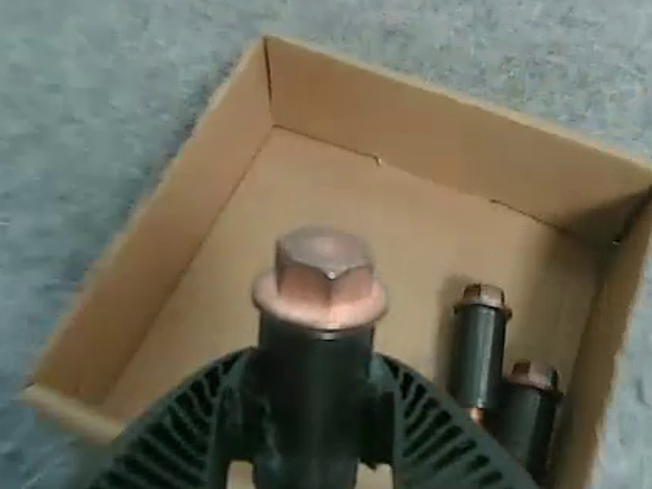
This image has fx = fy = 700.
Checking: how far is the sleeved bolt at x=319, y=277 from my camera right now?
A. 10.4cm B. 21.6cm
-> A
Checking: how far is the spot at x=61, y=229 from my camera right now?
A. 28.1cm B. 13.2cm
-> A
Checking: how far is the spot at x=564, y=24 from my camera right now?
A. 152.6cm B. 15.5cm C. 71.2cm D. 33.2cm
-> D
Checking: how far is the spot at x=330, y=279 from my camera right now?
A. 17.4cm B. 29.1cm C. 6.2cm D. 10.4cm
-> D
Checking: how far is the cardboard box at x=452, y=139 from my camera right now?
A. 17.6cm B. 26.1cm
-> B
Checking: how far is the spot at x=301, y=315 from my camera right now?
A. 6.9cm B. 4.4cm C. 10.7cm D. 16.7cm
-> C
